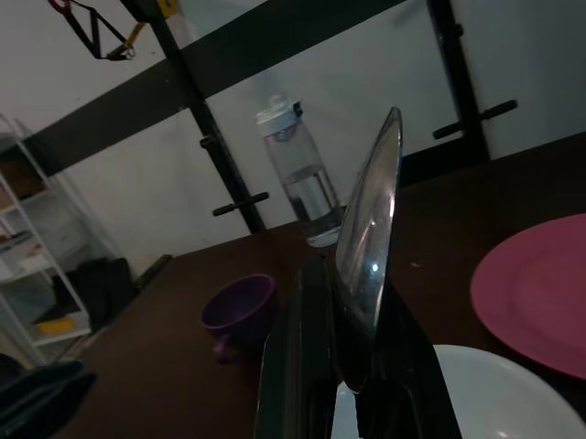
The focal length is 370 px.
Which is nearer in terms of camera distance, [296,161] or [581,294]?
[581,294]

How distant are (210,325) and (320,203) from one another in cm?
23.2

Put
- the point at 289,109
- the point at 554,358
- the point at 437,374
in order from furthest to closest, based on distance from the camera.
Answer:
the point at 289,109 > the point at 554,358 > the point at 437,374

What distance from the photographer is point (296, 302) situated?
3.10 inches

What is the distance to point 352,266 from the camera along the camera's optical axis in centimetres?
7.5

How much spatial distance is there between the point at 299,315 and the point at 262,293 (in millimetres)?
373

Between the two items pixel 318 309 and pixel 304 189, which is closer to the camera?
pixel 318 309

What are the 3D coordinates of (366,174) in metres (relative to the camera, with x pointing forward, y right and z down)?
(0.083, 0.016, -0.009)

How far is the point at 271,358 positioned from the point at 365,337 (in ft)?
0.060

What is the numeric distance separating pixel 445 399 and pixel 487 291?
1.009ft

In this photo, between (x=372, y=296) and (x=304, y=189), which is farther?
(x=304, y=189)

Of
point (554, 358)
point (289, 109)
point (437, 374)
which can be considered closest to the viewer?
point (437, 374)

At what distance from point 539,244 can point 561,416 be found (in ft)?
0.699

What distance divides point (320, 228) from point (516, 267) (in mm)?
274

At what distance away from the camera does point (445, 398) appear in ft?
0.210

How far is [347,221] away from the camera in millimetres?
83

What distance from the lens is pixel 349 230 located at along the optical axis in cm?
8.0

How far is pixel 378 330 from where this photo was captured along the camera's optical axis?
0.229 ft

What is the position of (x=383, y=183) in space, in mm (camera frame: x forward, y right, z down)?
(75, 18, -6)

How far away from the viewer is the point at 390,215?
70 mm

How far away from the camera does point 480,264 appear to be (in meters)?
0.362

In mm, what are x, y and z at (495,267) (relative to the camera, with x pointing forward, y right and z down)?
(353, 194, 50)

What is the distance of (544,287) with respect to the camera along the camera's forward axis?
31.8 centimetres
